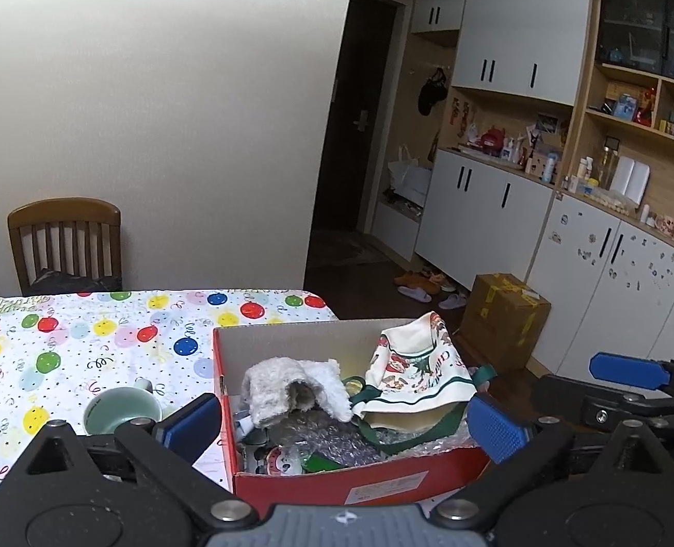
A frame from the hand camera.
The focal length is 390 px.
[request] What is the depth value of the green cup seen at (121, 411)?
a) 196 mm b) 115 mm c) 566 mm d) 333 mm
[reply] d)
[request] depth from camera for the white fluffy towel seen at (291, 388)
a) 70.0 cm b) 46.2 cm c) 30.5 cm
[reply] c)
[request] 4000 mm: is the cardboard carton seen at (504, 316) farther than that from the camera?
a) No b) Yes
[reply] a)
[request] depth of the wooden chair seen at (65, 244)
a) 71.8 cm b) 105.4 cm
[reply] b)
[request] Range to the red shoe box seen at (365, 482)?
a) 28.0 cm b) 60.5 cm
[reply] a)
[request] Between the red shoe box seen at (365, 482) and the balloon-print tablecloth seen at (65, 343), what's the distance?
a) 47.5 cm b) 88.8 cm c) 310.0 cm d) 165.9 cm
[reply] a)
